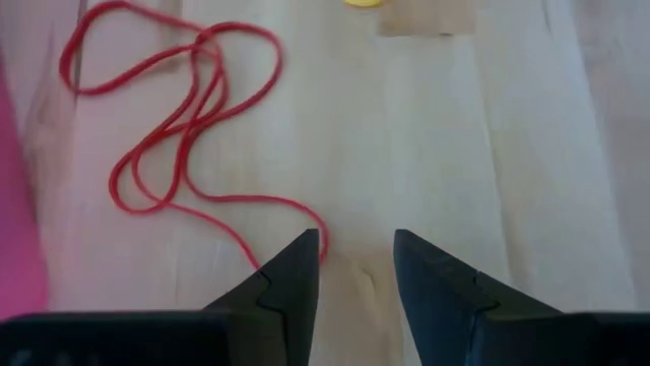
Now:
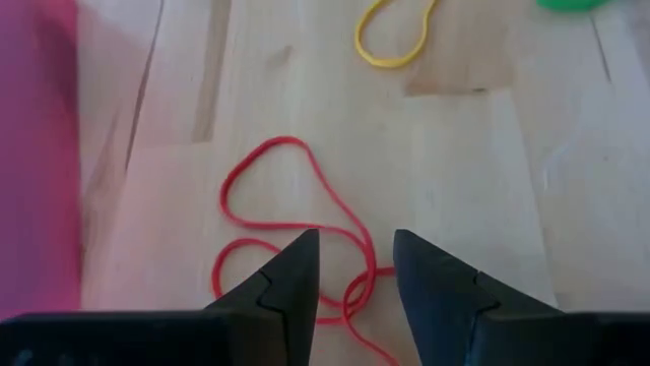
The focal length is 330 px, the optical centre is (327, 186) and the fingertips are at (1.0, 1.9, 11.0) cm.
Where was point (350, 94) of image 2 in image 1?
[328, 30]
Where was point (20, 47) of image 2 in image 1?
out of view
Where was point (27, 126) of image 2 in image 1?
out of view
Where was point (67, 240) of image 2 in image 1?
[14, 179]
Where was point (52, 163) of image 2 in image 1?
out of view
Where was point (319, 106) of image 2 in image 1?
[296, 41]
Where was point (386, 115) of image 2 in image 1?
[361, 56]
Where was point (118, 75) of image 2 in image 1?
out of view
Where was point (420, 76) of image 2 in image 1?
[394, 14]
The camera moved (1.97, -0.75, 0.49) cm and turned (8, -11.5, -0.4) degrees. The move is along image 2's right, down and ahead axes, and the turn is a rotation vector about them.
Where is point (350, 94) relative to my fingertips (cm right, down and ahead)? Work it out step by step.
Same point in image 1: (328, 30)
Lens distortion: small
Without the rotation = (328, 30) rotated by (-8, 11.5, 0.4) degrees = (394, 81)
Disparity in x = 394 - 350 = 44 px
Pixels from centre = 394 - 327 = 67 px
Depth = (focal length * move right - pixels from centre * move ahead) / disparity = (330 * 1.97 - 67 * 0.49) / 44 = (650.1 - 32.83) / 44 = 617.27 / 44 = 14.0 cm
Right of the camera = (x - centre x) * depth / focal length = (350 - 327) * 14.0 / 330 = 1.0 cm
Down from the camera = (y - centre y) * depth / focal length = (94 - 186) * 14.0 / 330 = -3.9 cm
From the fingertips = (right, down, depth) - fingertips = (1.0, -3.9, 14.0) - (1.0, 1.9, 11.0) = (0.0, -5.8, 3.0) cm
Would the fingertips close on that exact spot? no
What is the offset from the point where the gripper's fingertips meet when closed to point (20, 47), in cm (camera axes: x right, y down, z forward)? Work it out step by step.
Same point in image 1: out of view, so can't triangulate
Depth ≈ 15.4 cm
Right of the camera ≈ -14.5 cm
Down from the camera ≈ -6.6 cm
From the fingertips = (right, down, depth) - fingertips = (-14.5, -6.6, 15.4) - (1.0, 1.9, 11.0) = (-15.5, -8.5, 4.4) cm
Would the fingertips close on that exact spot? no
